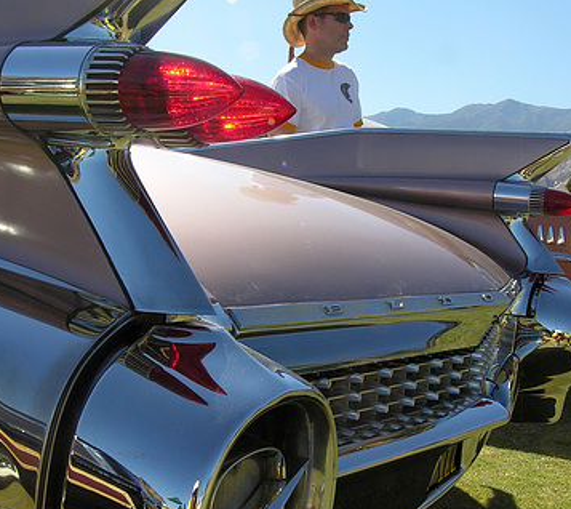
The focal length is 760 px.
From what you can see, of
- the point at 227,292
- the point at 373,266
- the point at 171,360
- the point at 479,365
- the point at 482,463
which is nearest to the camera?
the point at 171,360

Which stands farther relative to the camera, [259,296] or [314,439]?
[259,296]

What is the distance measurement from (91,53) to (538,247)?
6.46 feet

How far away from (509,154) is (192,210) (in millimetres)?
1319

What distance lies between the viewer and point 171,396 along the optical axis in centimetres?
92

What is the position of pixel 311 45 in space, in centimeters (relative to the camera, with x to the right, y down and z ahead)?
(13, -108, 402)

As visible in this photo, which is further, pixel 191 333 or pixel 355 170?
pixel 355 170

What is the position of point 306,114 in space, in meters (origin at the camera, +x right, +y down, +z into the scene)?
(0.10, -0.69, 3.81)

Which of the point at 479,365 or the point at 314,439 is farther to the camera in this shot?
the point at 479,365

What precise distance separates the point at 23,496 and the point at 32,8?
663mm

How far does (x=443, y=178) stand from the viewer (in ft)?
8.35

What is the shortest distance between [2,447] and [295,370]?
0.59 meters

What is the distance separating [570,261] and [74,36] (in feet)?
8.87

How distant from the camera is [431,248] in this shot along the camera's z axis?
2.05 metres

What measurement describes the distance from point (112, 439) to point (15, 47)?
543 millimetres

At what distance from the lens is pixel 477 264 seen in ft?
7.20

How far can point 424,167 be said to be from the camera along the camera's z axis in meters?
2.55

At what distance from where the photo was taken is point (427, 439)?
5.46 feet

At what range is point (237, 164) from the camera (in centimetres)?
242

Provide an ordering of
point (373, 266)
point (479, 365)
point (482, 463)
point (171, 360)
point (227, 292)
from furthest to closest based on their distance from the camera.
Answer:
point (482, 463)
point (479, 365)
point (373, 266)
point (227, 292)
point (171, 360)

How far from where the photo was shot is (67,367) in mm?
933

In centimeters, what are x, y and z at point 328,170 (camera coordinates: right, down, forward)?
(14, -28, 256)

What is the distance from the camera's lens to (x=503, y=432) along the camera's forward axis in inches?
162
